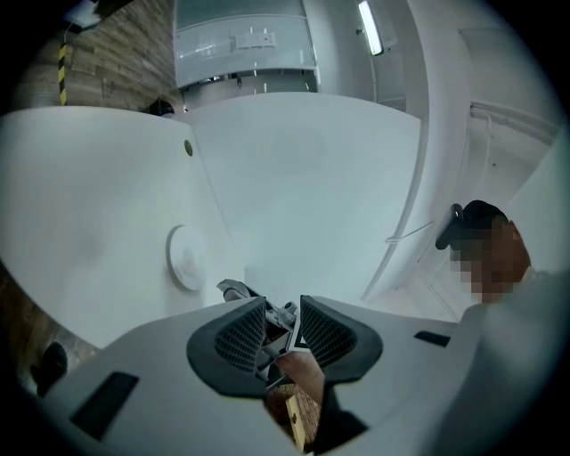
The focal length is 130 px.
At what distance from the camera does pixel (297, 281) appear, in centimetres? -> 117.7 centimetres
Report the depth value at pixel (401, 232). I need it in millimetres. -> 1138 millimetres
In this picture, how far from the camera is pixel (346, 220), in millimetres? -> 913 millimetres
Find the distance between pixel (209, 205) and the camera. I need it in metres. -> 0.551 metres
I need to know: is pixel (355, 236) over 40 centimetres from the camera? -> yes
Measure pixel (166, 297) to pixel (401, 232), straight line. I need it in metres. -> 1.721 metres
